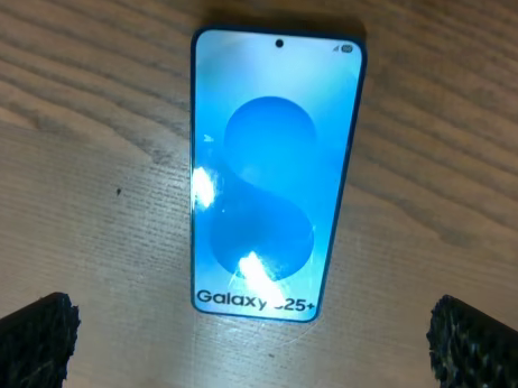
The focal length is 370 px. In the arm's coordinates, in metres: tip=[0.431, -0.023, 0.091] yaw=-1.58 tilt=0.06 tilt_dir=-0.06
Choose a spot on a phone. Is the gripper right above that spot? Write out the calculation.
Phone: at (277, 80)
Where the gripper would land: (253, 184)
Gap right in the image ≈ 0.010 m
Gap up in the image ≈ 0.050 m
Image right, in the arm's axes = (cos(yaw), sin(yaw)) = (cos(-1.58), sin(-1.58)) = (-0.009, -1.000)
Image up, in the arm's axes = (-sin(yaw), cos(yaw)) = (1.000, -0.009)
Move = gap right × image right + gap up × image up = 0.010 × (-0.009, -1.000) + 0.050 × (1.000, -0.009) = (0.050, -0.010) m
New position = tip + move = (0.431, -0.023) + (0.050, -0.010) = (0.481, -0.033) m
Length of the move = √(0.050² + (-0.010)²) = 0.051 m
Lined up (within 0.02 m)? 0.051 ≥ 0.02, so no
